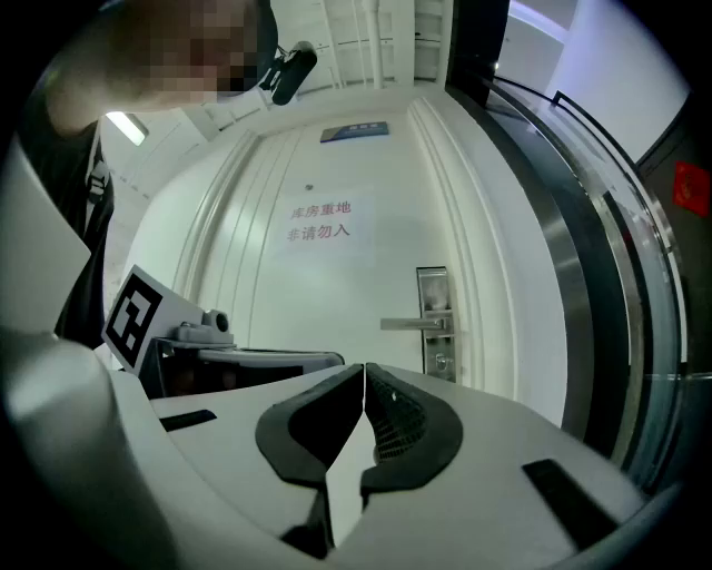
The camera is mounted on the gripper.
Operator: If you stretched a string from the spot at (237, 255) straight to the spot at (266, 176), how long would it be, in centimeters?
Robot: 34.9 cm
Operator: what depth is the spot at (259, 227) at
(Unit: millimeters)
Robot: 470 mm
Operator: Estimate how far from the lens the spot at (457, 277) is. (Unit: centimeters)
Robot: 33.8 cm
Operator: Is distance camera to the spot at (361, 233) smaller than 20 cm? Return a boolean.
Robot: false
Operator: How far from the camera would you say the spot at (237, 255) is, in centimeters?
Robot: 45.1 cm
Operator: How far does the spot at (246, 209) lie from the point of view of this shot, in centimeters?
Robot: 50.4 cm
